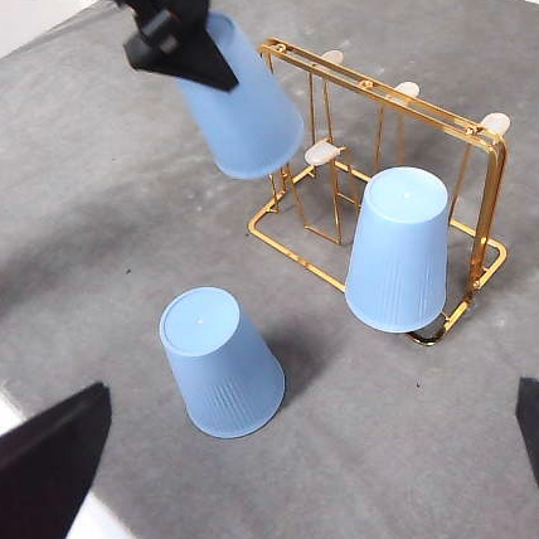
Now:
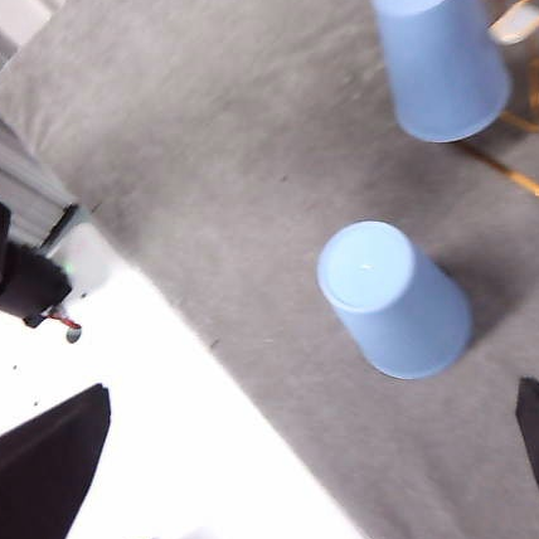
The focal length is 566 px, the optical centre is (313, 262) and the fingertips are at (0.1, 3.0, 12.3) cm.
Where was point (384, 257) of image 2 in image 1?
[215, 312]
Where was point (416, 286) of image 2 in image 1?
[241, 337]
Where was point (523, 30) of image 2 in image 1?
[325, 157]
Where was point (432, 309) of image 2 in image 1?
[255, 363]
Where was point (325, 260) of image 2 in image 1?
[164, 317]
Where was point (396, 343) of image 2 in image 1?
[222, 395]
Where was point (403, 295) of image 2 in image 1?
[232, 341]
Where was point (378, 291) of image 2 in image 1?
[210, 340]
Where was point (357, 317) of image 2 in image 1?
[188, 363]
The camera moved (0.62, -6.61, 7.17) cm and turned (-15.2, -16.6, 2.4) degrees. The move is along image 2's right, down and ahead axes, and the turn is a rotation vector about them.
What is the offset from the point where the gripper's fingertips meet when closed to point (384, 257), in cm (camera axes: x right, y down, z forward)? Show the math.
In image 1: (215, 312)
Lens distortion: small
Corrected for the turn = (215, 312) rotated by (15.2, 16.6, -2.4) degrees = (380, 160)
Disparity in y = 160 − 257 = -97 px
Pixels from centre = 160 − 262 = -102 px
Depth = (focal length × move down − pixels from centre × move ahead) ÷ disparity = (566 × (-6.61) − (-102) × 7.17) ÷ (-97) = (-3741.26 − (-731.34)) ÷ (-97) = -3009.92 ÷ (-97) = 31.0 cm
Right of the camera = (x − centre x) × depth ÷ focal length = (384 − 313) × 31.0 ÷ 566 = 3.9 cm
Down from the camera = (y − centre y) × depth ÷ focal length = (257 − 262) × 31.0 ÷ 566 = -0.3 cm
Offset = (right, down, depth) − fingertips = (3.9, -0.3, 31.0) − (0.1, 3.0, 12.3) = (3.8, -3.3, 18.7) cm
Would closing now pinch that exact spot? no
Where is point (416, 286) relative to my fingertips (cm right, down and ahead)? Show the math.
In image 1: (241, 337)
Lens distortion: small
Corrected for the turn = (241, 337) rotated by (15.2, 16.6, -2.4) degrees = (407, 184)
Disparity in y = 184 − 286 = -102 px
Pixels from centre = 184 − 262 = -78 px
Depth = (focal length × move down − pixels from centre × move ahead) ÷ disparity = (566 × (-6.61) − (-78) × 7.17) ÷ (-102) = (-3741.26 − (-559.26)) ÷ (-102) = -3182 ÷ (-102) = 31.2 cm
Right of the camera = (x − centre x) × depth ÷ focal length = (416 − 313) × 31.2 ÷ 566 = 5.7 cm
Down from the camera = (y − centre y) × depth ÷ focal length = (286 − 262) × 31.2 ÷ 566 = 1.3 cm
Offset = (right, down, depth) − fingertips = (5.7, 1.3, 31.2) − (0.1, 3.0, 12.3) = (5.6, -1.7, 18.9) cm
Would closing now pinch that exact spot? no
